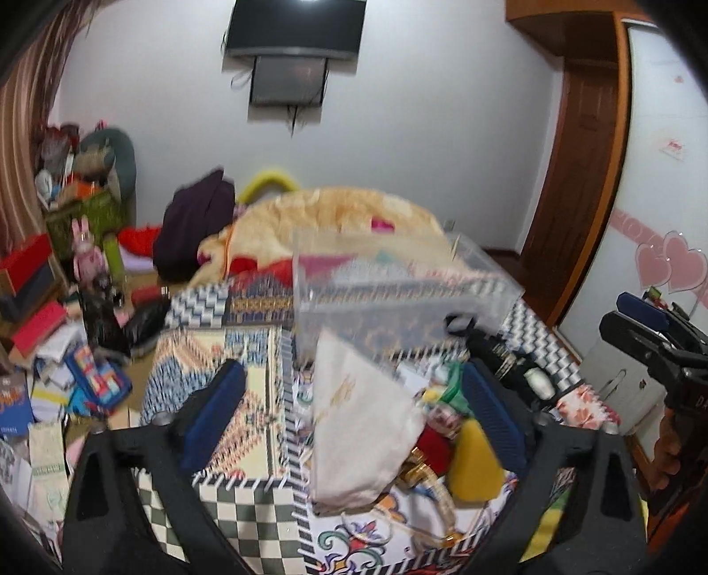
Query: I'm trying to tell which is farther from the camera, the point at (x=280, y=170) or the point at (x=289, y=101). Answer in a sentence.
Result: Ranking the point at (x=280, y=170) and the point at (x=289, y=101) by depth, the farther comes out as the point at (x=280, y=170).
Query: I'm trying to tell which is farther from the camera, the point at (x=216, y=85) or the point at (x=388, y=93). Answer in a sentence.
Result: Ranking the point at (x=216, y=85) and the point at (x=388, y=93) by depth, the farther comes out as the point at (x=388, y=93).
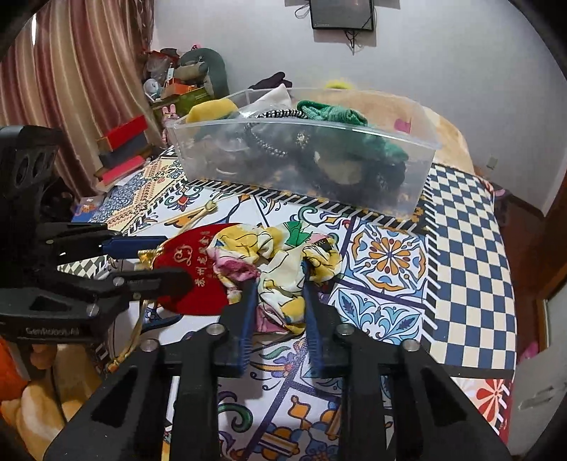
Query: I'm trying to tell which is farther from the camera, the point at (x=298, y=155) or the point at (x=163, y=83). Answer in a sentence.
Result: Ranking the point at (x=298, y=155) and the point at (x=163, y=83) by depth, the farther comes out as the point at (x=163, y=83).
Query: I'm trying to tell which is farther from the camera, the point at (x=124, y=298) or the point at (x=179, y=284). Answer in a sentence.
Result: Ranking the point at (x=124, y=298) and the point at (x=179, y=284) by depth, the farther comes out as the point at (x=179, y=284).
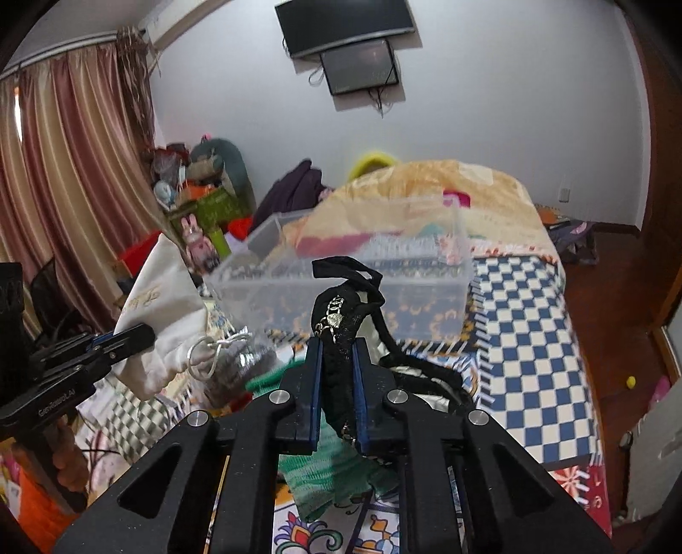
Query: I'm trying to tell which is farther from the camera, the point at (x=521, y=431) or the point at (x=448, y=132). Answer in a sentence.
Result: Ranking the point at (x=521, y=431) and the point at (x=448, y=132) by depth, the farther comes out as the point at (x=448, y=132).
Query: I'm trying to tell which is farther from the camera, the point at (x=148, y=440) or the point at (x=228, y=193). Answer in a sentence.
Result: Ranking the point at (x=148, y=440) and the point at (x=228, y=193) by depth, the farther comes out as the point at (x=228, y=193).
